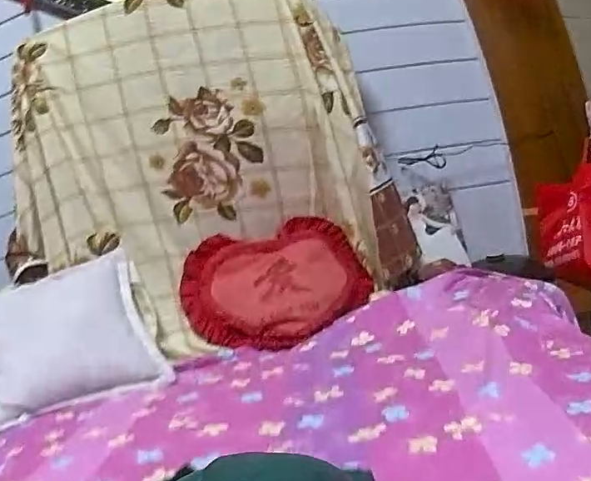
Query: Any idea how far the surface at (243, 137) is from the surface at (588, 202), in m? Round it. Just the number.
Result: 0.9
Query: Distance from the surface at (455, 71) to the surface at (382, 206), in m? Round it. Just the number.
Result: 0.5
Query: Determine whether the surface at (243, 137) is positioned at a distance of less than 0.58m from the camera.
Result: No.
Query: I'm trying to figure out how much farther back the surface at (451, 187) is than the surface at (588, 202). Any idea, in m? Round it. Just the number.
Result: 0.3
